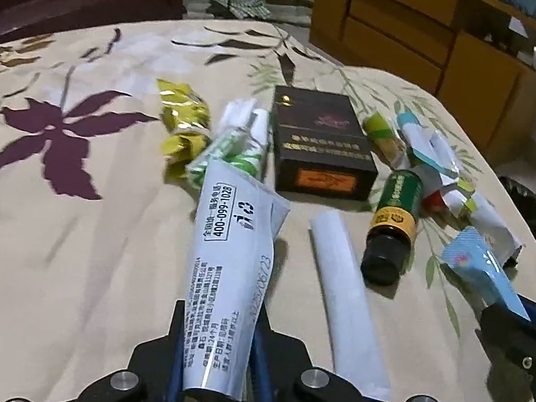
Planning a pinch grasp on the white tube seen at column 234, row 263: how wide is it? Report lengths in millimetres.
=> ~24 millimetres
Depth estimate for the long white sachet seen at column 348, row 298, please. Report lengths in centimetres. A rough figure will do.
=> ~14 centimetres
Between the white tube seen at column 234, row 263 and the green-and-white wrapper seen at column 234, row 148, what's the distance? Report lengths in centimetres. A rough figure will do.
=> ~9 centimetres
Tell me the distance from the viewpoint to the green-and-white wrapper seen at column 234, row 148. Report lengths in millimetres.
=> ~181 millimetres
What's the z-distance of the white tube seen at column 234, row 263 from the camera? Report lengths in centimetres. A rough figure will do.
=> ~11 centimetres
